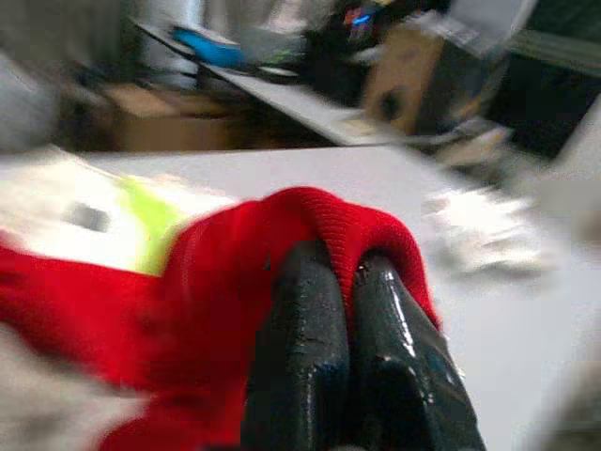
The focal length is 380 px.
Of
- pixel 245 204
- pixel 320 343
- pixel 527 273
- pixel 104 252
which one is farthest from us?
pixel 527 273

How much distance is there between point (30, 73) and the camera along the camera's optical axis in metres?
1.142

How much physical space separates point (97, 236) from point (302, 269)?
383 millimetres

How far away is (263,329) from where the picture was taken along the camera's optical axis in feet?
0.214

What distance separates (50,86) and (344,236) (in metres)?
1.335

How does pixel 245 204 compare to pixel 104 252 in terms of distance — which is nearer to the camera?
pixel 245 204

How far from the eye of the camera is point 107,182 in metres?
0.487

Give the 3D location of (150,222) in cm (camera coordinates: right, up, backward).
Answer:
(-17.8, 0.6, -43.6)

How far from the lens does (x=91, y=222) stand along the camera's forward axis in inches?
15.95

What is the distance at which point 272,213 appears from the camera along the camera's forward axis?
0.331 ft

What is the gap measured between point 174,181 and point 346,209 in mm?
544

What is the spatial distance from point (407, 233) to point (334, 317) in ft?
0.096

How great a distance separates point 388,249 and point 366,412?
0.033 meters

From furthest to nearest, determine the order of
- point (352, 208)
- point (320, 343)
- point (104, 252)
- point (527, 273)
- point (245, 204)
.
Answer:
point (527, 273)
point (104, 252)
point (245, 204)
point (352, 208)
point (320, 343)

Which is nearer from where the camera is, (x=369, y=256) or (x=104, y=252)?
(x=369, y=256)

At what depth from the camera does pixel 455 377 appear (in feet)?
0.204

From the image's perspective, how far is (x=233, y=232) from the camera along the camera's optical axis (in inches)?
4.58

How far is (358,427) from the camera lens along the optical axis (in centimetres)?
6.2

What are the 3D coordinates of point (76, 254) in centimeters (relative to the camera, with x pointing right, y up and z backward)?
(-21.8, -2.5, -36.0)

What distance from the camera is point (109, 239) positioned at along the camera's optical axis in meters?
0.392

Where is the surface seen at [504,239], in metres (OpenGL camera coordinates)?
(0.354, -0.020, -0.670)

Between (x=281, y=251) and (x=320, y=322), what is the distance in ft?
0.122

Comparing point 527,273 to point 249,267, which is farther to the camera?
point 527,273
